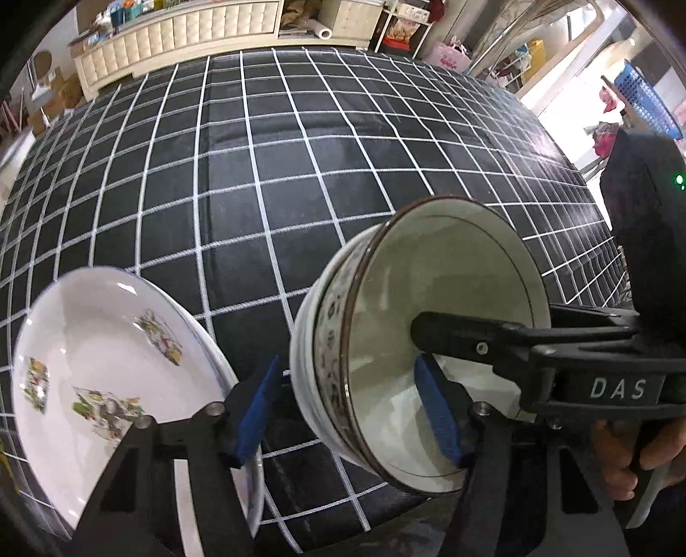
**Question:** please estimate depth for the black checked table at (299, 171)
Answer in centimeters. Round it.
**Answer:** 19 centimetres

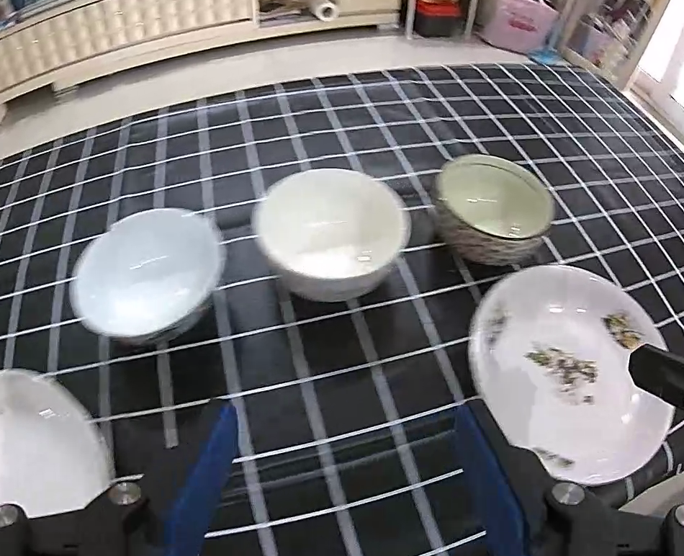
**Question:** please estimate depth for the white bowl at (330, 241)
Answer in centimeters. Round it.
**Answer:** 35 centimetres

